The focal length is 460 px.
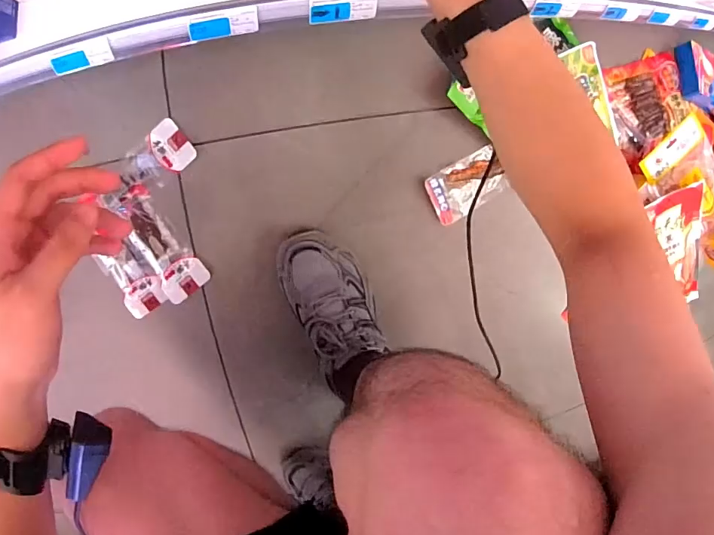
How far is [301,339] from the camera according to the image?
66.6 cm

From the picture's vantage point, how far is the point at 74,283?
568 mm

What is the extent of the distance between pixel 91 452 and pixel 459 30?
1.326 ft

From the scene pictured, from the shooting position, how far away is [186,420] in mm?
671

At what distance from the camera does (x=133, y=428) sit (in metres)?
0.390

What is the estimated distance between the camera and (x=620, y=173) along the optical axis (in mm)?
281

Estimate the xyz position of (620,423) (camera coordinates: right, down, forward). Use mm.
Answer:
(149, 94, 223)

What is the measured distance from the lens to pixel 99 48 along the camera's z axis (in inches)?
16.67

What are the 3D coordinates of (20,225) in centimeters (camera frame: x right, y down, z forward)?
(-19.8, -1.8, 21.8)

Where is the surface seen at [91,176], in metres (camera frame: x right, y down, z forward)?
(-0.163, -0.051, 0.246)

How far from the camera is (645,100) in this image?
675 millimetres

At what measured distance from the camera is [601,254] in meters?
0.284

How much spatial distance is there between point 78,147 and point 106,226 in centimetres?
5.8

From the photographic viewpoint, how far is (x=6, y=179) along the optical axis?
0.211m
